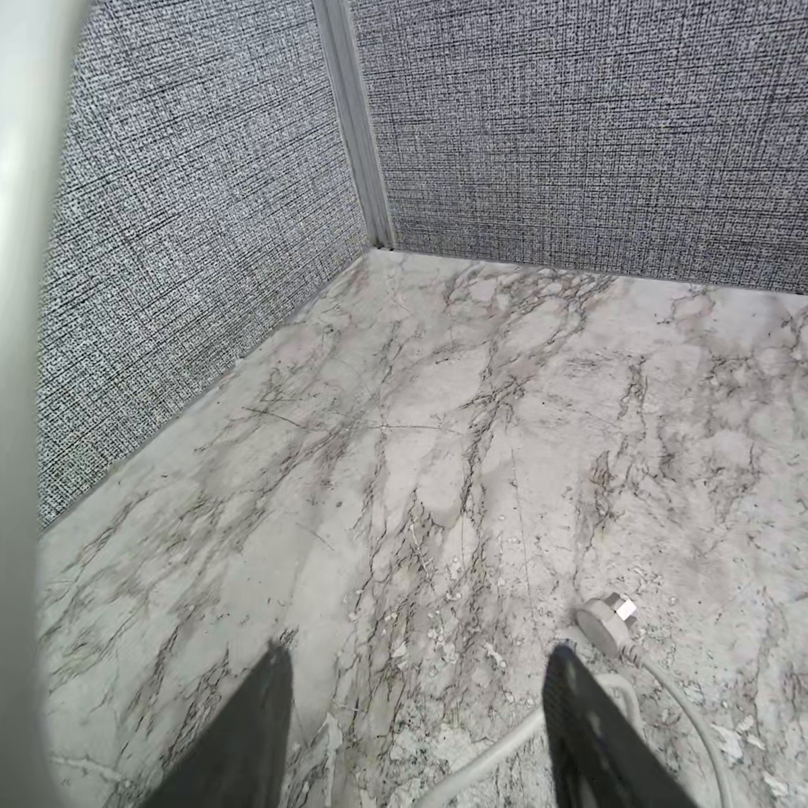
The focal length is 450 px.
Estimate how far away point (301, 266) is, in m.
0.717
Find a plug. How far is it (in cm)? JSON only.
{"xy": [606, 618], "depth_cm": 28.8}
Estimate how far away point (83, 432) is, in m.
0.512
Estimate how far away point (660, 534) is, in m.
0.353
